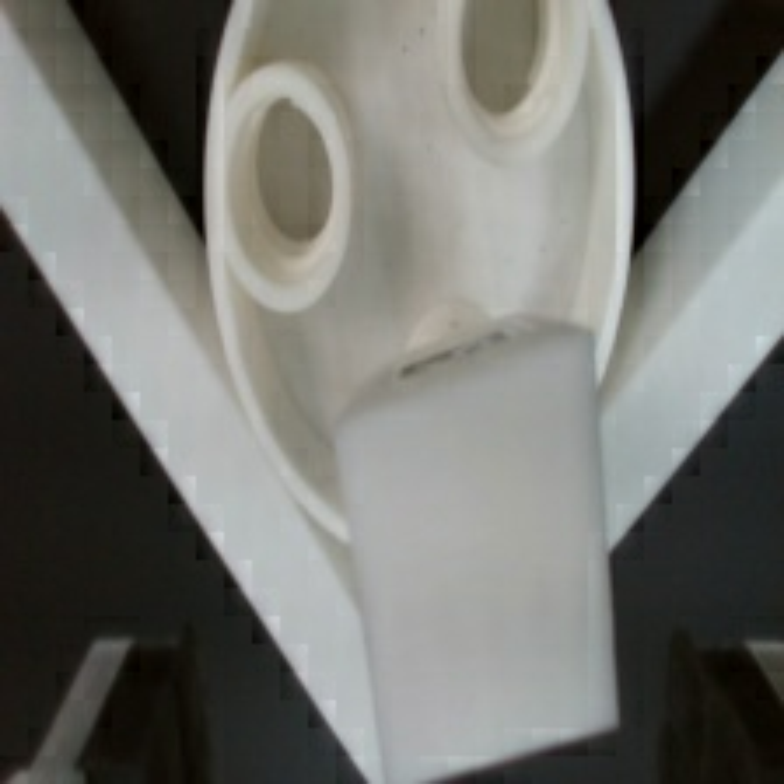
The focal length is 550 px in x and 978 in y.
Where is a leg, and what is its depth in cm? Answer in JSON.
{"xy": [484, 526], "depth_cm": 8.0}
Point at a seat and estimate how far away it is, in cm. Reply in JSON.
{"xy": [421, 176], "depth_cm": 15.3}
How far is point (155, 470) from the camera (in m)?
0.17
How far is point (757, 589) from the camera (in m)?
0.19
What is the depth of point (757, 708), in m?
0.07
